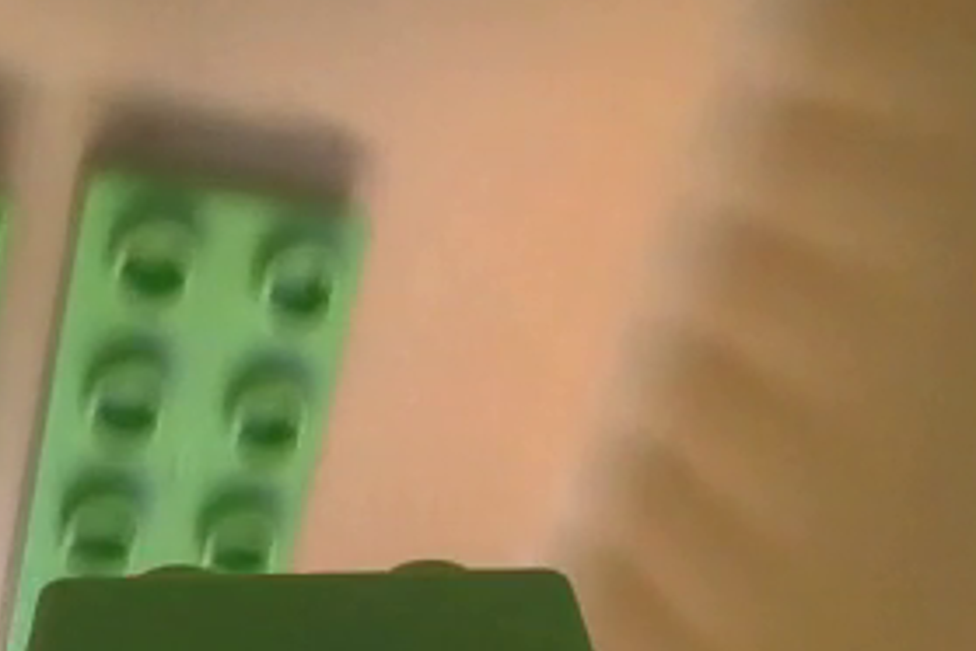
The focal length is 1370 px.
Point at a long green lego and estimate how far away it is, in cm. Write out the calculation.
Pixel: (204, 320)
Opposite edges: (43, 429), (308, 475)
Size in pixels = √((308 - 43)² + (475 - 429)²) = 269 px
Real size ≈ 3.1 cm
Depth = focal length · real size / size in pixels = 1370 · 3.1 / 269 = 15.8 cm
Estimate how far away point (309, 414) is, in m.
0.156
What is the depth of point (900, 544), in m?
0.138
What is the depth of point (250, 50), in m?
0.150
